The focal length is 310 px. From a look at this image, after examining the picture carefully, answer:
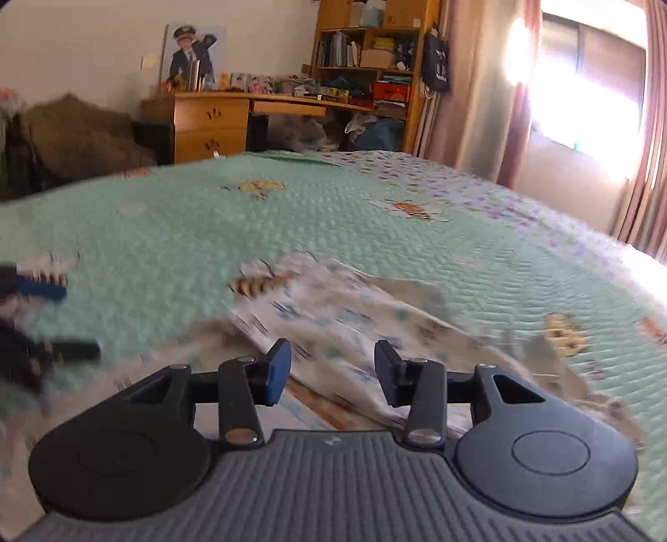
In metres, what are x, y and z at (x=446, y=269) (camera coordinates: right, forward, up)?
(0.158, 0.420, 0.004)

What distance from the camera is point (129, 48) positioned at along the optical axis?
110.3 cm

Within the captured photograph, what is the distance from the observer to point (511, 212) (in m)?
0.847

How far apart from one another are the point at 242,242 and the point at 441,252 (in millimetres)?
298

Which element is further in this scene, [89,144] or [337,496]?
[89,144]

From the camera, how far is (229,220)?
0.450m

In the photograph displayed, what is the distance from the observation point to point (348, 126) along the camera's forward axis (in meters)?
2.094

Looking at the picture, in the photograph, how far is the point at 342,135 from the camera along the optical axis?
7.164 feet

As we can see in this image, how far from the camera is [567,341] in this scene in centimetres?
30.2

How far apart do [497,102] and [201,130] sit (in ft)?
6.150

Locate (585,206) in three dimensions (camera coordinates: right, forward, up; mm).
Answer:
(1784, 1641, 470)

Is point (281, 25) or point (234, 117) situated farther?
point (281, 25)

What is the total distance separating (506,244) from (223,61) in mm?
1970

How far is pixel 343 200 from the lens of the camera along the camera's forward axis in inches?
24.23

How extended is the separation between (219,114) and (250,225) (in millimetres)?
1153

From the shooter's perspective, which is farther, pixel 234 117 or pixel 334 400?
pixel 234 117

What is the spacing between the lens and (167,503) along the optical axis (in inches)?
1.43

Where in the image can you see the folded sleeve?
(346,325)
